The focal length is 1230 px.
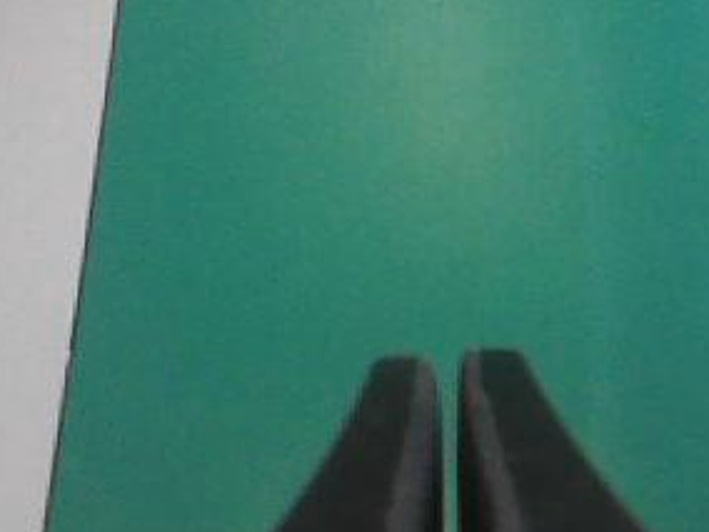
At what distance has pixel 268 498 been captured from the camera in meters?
0.386

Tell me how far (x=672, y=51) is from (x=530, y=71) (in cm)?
4.5

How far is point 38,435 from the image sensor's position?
1349 mm

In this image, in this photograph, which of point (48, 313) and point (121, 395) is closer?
point (121, 395)

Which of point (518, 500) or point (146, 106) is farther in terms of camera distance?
point (146, 106)

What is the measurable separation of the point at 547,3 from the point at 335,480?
12.40 inches

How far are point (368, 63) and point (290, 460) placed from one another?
0.425ft

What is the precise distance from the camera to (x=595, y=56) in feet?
1.232

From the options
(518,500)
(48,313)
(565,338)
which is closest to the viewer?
(518,500)

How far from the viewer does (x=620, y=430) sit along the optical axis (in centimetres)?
35.2

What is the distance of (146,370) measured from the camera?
41.2 cm

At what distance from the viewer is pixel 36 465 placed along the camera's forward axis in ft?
4.399

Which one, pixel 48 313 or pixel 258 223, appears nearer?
pixel 258 223

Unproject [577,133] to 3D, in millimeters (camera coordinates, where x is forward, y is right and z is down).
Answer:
(372, 68, -40)

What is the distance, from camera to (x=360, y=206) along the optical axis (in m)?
0.395

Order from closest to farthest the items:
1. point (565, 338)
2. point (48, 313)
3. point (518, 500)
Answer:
1. point (518, 500)
2. point (565, 338)
3. point (48, 313)

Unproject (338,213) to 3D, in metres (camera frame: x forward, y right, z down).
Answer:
(0.398, -0.005, -0.017)

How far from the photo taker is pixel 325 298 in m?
0.393

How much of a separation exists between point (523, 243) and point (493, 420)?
0.273 m

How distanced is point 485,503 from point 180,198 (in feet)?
1.115

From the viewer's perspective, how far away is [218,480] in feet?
1.291

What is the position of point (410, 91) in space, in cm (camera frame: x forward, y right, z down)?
(39.8, 1.8, -5.7)
